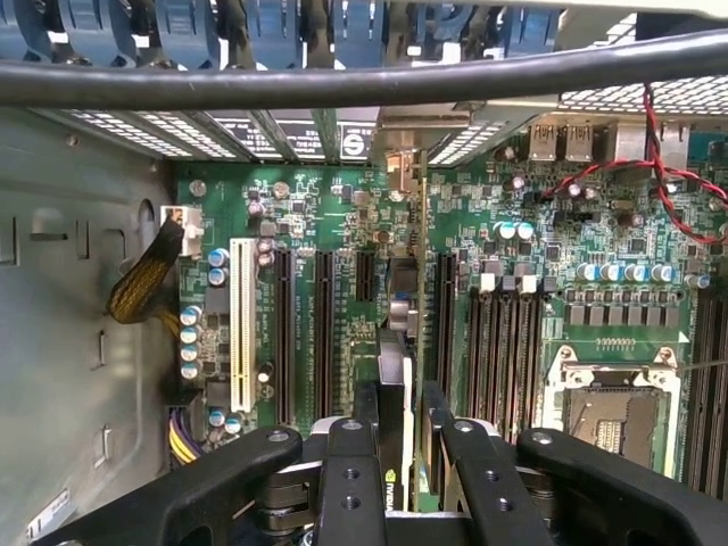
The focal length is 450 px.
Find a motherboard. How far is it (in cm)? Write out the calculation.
Position in the image: (557, 323)
Edge pixels: (180, 291), (695, 321)
Apparent size = sqrt((695 - 180)**2 + (321 - 291)**2) = 516 px
Actual size ~ 27.4 cm
Depth = focal length * actual size / apparent size = 450 * 27.4 / 516 = 23.9 cm
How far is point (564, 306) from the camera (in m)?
0.236
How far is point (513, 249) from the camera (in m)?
0.232
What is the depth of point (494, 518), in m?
0.073
